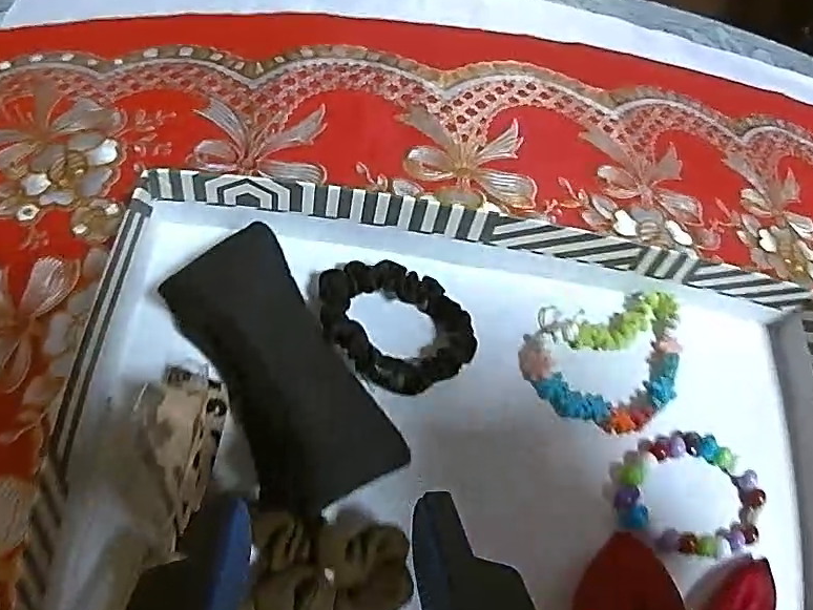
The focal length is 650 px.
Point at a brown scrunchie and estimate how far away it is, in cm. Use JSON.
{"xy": [341, 582], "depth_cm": 20.1}
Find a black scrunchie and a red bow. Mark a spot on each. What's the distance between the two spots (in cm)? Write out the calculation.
Black scrunchie: pixel (405, 377), depth ≈ 24.8 cm
Red bow: pixel (627, 601), depth ≈ 20.2 cm
Difference in the image plane ≈ 11.1 cm
Depth difference = 24.8 - 20.2 = 4.6 cm
Distance = √(difference in the image plane² + depth difference²) = √(11.1² + 4.6²) = 12.0 cm
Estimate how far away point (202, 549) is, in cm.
10.1
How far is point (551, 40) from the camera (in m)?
0.39
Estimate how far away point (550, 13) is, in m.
0.40
